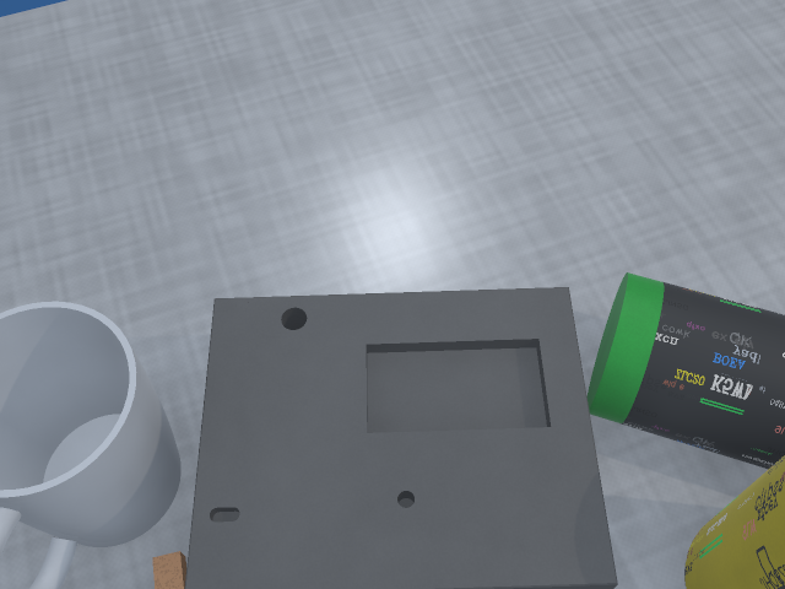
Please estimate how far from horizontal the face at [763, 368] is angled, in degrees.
approximately 17 deg
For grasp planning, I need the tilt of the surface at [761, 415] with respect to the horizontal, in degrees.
approximately 49 deg
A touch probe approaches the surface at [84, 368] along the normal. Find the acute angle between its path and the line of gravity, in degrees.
approximately 86 deg
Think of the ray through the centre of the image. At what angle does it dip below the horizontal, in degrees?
approximately 59 deg
